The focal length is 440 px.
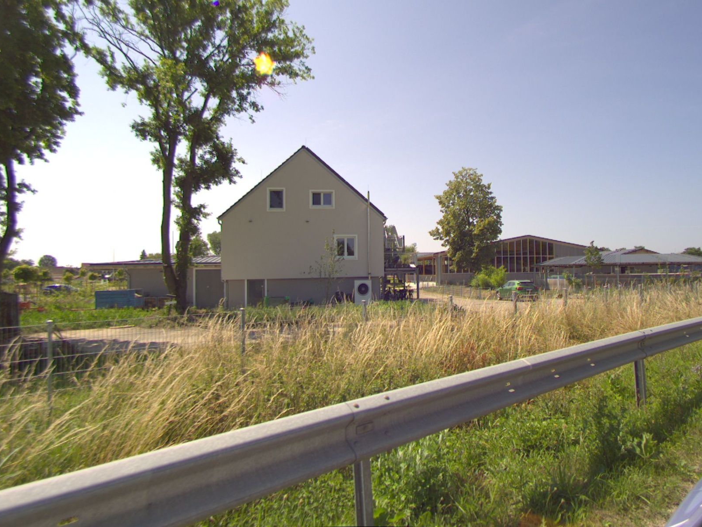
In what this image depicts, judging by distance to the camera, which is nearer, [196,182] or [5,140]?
[5,140]

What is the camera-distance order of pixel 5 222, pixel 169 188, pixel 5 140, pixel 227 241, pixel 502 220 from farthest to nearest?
1. pixel 502 220
2. pixel 227 241
3. pixel 169 188
4. pixel 5 222
5. pixel 5 140

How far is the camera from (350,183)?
1178 inches

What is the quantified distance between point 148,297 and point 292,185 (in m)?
11.6

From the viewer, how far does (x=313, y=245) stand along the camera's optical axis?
29.3m

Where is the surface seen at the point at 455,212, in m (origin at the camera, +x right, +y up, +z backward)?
(12.98, 6.08, -53.47)

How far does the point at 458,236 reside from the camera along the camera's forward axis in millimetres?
52693

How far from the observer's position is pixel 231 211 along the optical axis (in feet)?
95.1

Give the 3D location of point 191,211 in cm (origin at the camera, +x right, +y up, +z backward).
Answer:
(-811, 254, -2249)

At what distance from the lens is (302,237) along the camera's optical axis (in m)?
29.3

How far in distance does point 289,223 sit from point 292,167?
3.66 m

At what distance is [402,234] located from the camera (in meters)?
35.8

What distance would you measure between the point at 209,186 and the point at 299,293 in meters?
9.57

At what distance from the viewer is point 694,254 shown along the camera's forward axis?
41.2 metres

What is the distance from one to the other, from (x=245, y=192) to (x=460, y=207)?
32.1m

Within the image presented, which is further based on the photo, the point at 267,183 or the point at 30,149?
the point at 267,183

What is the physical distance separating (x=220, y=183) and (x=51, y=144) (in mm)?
7598

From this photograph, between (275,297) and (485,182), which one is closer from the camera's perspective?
(275,297)

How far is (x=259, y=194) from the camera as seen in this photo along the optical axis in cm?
2915

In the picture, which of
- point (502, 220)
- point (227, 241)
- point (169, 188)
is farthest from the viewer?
point (502, 220)

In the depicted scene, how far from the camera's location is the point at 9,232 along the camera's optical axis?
18.5 meters

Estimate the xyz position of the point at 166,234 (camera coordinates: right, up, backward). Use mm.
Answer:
(-9072, 1371, -21803)

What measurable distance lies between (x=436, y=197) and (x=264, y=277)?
32.7 meters
